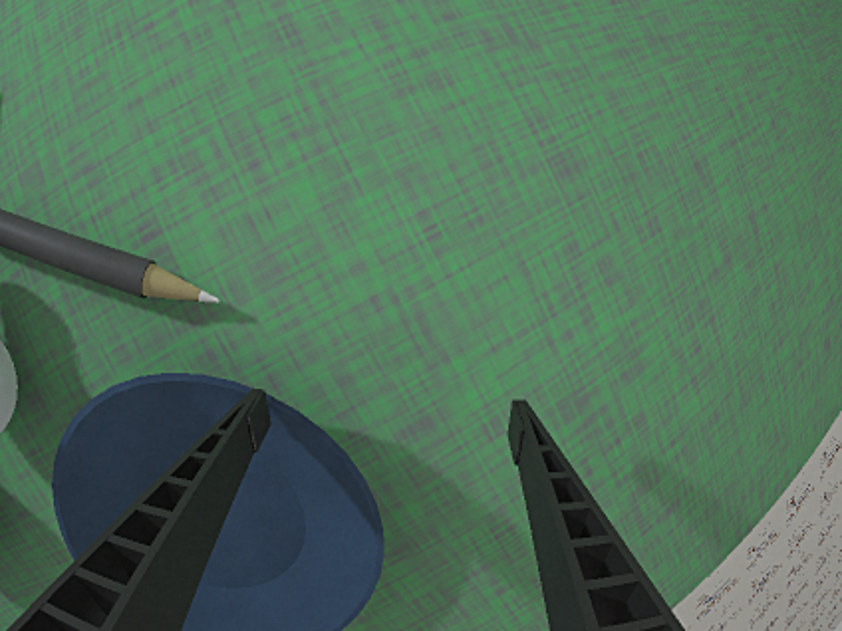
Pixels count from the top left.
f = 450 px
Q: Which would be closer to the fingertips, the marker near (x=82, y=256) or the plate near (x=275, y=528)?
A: The plate.
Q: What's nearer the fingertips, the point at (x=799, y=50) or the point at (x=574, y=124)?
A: The point at (x=574, y=124).
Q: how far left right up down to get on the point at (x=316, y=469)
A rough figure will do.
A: 3 centimetres to the left, 3 centimetres down.
